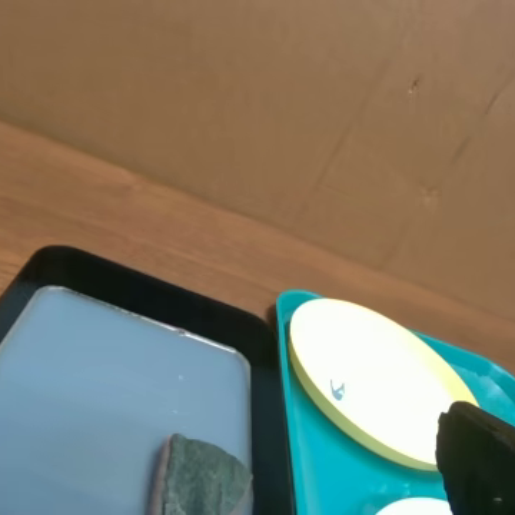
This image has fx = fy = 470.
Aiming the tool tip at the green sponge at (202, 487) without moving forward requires 6 millimetres to the left and 145 millimetres down.
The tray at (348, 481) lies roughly 267 millimetres from the fingertips.
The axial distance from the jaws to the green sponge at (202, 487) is 97 millimetres.
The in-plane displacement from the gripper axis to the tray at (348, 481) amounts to 92 millimetres to the right and 204 millimetres down.
